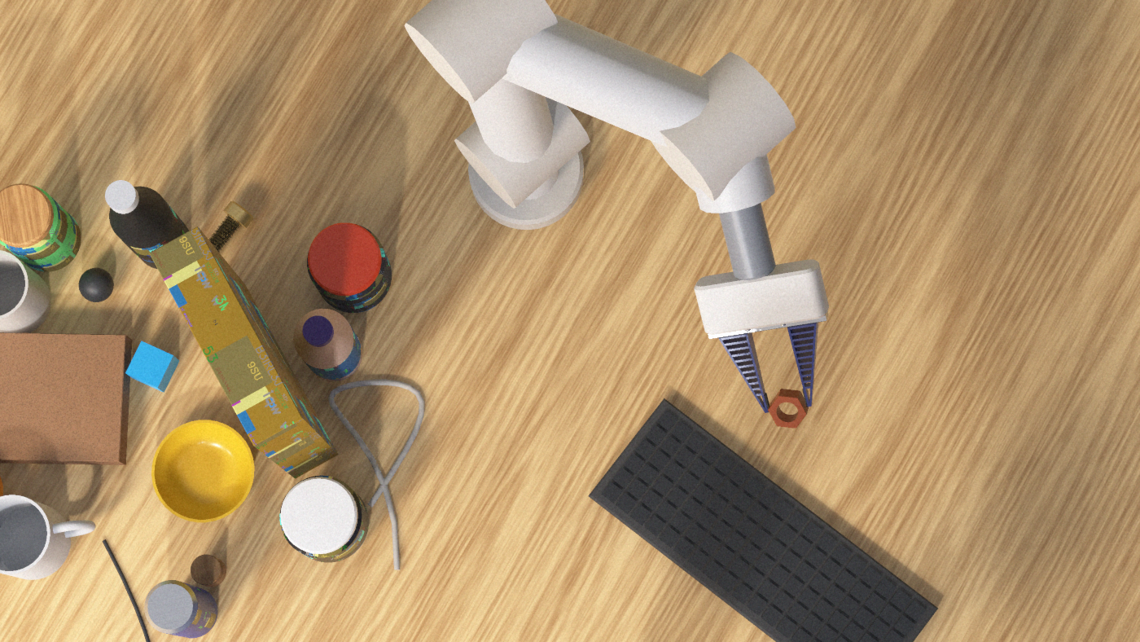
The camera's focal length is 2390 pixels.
(1) What depth does the camera see the mug seen at x=34, y=538 at, in feet? Leave out the unit.
Solution: 8.2
(2) Estimate the distance from the camera to the ball seen at x=96, y=284. (Unit: feet) Leave out the unit.
Solution: 8.2
(3) How far is pixel x=70, y=352 to the mug seen at x=34, y=538, in feet? Leave out the unit.
Solution: 0.7
(4) Can you tell how far the jar seen at x=37, y=228 is from the camera, in feet? Leave out the unit.
Solution: 7.9
(5) From where this photo was taken, how far away is pixel x=355, y=382, in feet? Leave out the unit.
Solution: 8.3
(6) please estimate depth for pixel x=53, y=262
(Unit: feet) Leave out the unit.
Solution: 8.2
(7) What is the depth value of pixel x=70, y=352, in feet? Leave out the unit.
Solution: 8.2
(8) What is the depth value of pixel x=139, y=230, in feet? Leave out the unit.
Solution: 7.9
